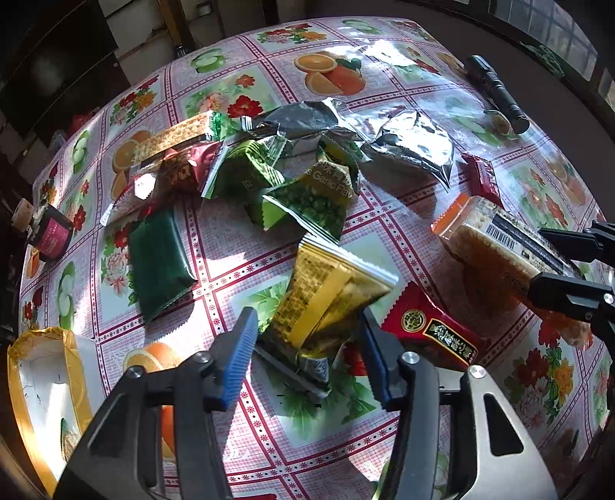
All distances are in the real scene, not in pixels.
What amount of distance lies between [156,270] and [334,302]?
122 millimetres

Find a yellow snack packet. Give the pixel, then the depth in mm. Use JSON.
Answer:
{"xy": [327, 296], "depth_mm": 98}

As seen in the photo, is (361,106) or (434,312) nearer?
(434,312)

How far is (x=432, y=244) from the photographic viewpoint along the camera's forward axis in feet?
0.45

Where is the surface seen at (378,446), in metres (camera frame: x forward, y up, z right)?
(0.093, -0.105, 0.040)

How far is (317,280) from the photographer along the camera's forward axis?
0.330ft

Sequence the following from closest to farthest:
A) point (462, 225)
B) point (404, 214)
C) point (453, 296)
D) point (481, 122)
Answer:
point (462, 225), point (453, 296), point (404, 214), point (481, 122)

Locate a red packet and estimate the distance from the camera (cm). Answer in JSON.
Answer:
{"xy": [430, 330], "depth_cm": 10.5}

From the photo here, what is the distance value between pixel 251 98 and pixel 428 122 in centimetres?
17.3

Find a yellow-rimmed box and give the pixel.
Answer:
[34,377]

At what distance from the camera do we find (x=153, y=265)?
5.58 inches

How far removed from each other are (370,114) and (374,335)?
20.2 cm

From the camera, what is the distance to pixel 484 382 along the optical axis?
5.5 centimetres

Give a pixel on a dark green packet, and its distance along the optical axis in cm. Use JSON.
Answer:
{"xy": [157, 253], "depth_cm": 14.4}

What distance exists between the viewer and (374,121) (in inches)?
7.46

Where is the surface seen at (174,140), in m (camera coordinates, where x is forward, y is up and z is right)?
(0.179, 0.106, -0.123)

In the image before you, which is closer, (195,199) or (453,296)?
(453,296)

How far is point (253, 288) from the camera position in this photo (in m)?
0.14

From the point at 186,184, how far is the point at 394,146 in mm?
154

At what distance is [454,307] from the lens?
121 millimetres

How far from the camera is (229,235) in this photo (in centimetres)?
15.3

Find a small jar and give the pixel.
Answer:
(50, 234)
